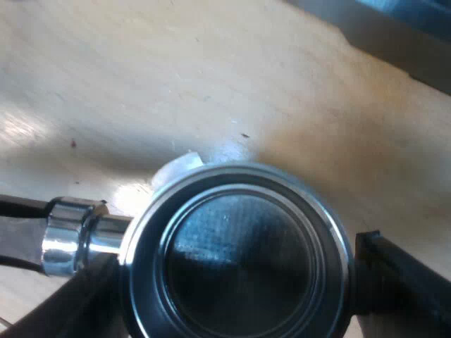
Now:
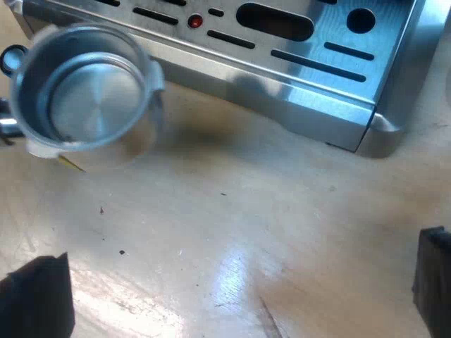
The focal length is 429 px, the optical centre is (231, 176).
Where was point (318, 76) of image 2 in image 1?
out of view
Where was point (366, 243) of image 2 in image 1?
[438, 222]
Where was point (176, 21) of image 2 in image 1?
out of view
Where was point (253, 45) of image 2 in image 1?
out of view
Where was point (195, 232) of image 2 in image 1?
hidden
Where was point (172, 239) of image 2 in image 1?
hidden
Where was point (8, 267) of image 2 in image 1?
out of view
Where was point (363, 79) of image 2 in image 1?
out of view
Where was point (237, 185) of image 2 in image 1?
[269, 127]
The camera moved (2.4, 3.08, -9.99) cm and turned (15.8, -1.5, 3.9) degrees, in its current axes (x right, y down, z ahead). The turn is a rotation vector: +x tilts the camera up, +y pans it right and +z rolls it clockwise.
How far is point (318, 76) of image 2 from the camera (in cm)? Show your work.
Match in image 1: out of view, so can't triangulate
Estimated depth ~ 29.2 cm
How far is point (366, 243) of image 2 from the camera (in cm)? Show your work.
Match in image 1: (438, 222)
Lens distortion: small
With the camera's turn undone = (438, 222) rotated by (-15.8, 1.5, -3.9) degrees = (474, 334)
Parallax in x = 474 - 366 = 108 px
Pixels from centre = 474 - 231 = 243 px
Depth = (focal length * move right - pixels from centre * move ahead) / parallax = (429 * 2.4 - 243 * (-9.99)) / 108 = (1029.6 - (-2427.57)) / 108 = 3457.17 / 108 = 32.0 cm
